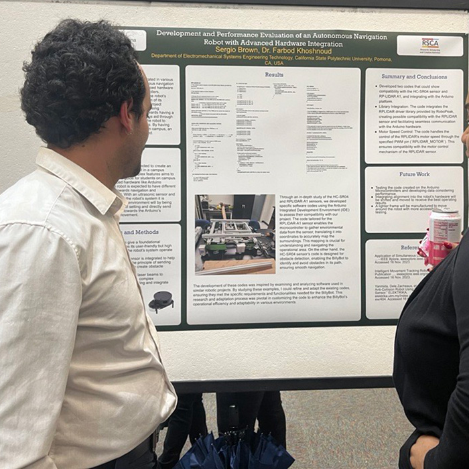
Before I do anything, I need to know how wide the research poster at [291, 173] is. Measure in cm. 107
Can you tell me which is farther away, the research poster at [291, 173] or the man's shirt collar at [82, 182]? research poster
